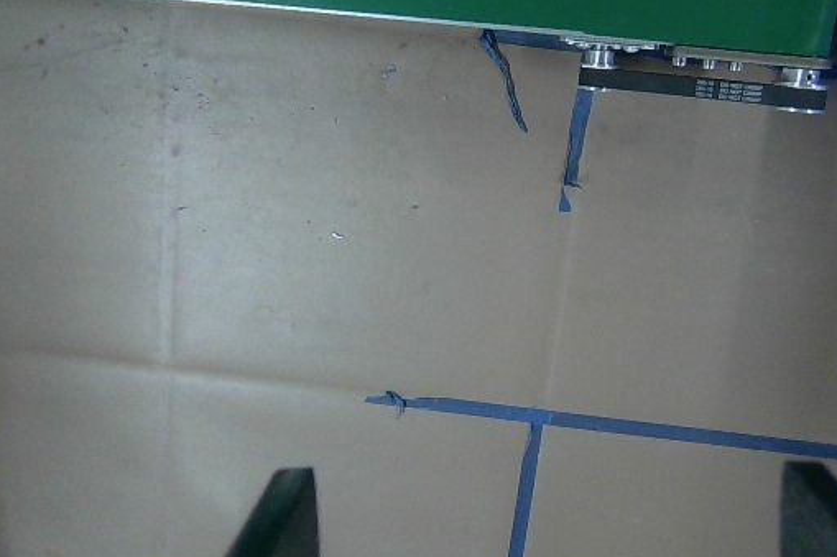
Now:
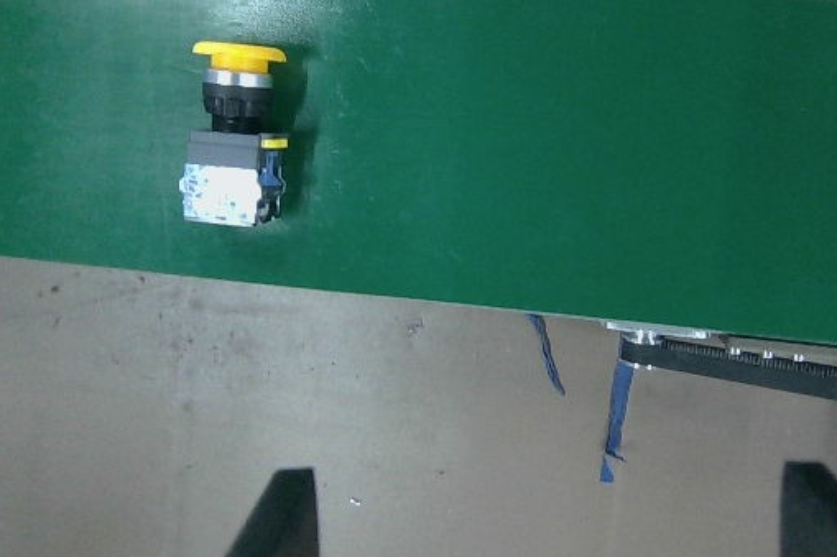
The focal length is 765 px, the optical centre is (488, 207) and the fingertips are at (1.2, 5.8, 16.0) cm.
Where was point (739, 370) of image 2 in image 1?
[684, 84]
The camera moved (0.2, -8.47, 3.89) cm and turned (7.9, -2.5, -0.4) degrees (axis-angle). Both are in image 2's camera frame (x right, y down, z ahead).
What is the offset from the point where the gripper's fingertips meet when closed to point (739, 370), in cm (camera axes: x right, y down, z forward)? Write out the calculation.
In image 1: (684, 84)
Lens distortion: small
Corrected for the turn = (684, 84) rotated by (-7.9, 2.5, 0.4) degrees = (718, 191)
Shift in y = 191 - 370 = -179 px
Pixels from centre = 191 - 207 = -16 px
Depth = (focal length * move down - pixels from centre * move ahead) / shift = (765 * (-8.47) - (-16) * 3.89) / (-179) = (-6479.55 - (-62.24)) / (-179) = -6417.31 / (-179) = 35.9 cm
Right of the camera = (x - centre x) * depth / focal length = (739 - 488) * 35.9 / 765 = 11.8 cm
Down from the camera = (y - centre y) * depth / focal length = (370 - 207) * 35.9 / 765 = 7.6 cm
Offset = (right, down, depth) - fingertips = (11.8, 7.6, 35.9) - (1.2, 5.8, 16.0) = (10.6, 1.8, 19.9) cm
Between the fingers? no
